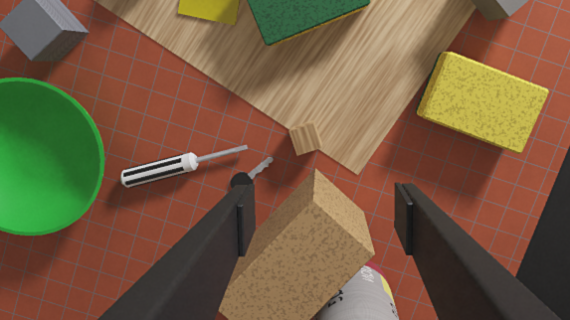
need to line the fingers up with the sponge at <480, 101>, which way, left or right?
Pretty sure it's right.

My hand camera: how far up or down to the box at <296, 262> from my aim?
The box at <296, 262> is 0.091 m down.

Sideways move to line up with the block at <305, 137>, please.
Just about 0.015 m left.

